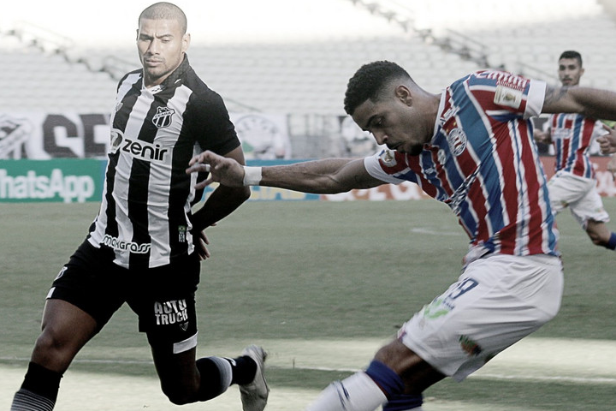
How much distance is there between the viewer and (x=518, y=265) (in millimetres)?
9183

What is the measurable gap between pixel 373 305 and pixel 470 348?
51.7ft

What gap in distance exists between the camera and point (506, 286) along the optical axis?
358 inches

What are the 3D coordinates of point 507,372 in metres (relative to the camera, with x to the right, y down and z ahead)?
(1.16, 0.97, 17.19)

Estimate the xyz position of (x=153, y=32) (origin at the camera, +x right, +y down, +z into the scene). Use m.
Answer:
(-0.57, -0.64, 10.95)

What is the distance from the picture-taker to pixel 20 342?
20238mm

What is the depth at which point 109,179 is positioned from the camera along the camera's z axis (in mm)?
11209

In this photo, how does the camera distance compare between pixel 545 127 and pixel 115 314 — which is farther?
pixel 545 127

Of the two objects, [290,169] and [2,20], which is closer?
[290,169]

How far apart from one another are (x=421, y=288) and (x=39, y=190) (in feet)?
99.6

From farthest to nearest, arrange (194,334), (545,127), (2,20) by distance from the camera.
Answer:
(2,20) → (545,127) → (194,334)

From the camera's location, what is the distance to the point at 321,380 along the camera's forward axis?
16664mm

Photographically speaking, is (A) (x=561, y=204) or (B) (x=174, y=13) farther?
(A) (x=561, y=204)

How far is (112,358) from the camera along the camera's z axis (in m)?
18.5

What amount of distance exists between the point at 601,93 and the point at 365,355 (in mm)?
9712

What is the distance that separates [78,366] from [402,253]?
688 inches

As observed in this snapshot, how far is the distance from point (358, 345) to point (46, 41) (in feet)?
179

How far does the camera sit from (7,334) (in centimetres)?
2110

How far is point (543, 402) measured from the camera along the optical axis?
15.0 m

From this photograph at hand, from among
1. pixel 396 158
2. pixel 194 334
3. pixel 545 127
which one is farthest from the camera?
pixel 545 127

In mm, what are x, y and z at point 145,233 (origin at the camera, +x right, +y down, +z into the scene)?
(-608, 104, 11105)

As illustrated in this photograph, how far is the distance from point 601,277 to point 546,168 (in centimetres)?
2761

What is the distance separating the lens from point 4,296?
25931mm
